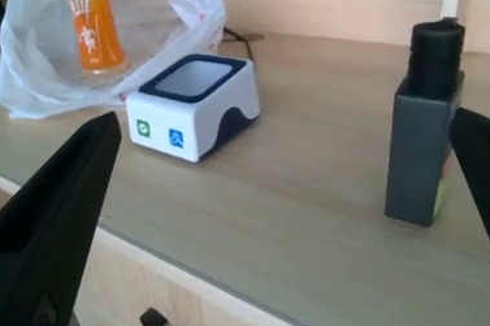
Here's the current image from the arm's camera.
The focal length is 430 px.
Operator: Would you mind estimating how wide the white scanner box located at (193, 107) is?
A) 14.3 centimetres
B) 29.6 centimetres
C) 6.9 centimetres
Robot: A
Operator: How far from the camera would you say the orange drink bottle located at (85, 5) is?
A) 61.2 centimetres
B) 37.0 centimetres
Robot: A
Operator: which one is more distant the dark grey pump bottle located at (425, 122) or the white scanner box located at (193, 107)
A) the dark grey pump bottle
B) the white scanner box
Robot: B
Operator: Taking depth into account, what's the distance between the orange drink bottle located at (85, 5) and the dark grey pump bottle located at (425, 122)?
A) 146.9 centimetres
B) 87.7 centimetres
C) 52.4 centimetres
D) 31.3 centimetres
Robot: C
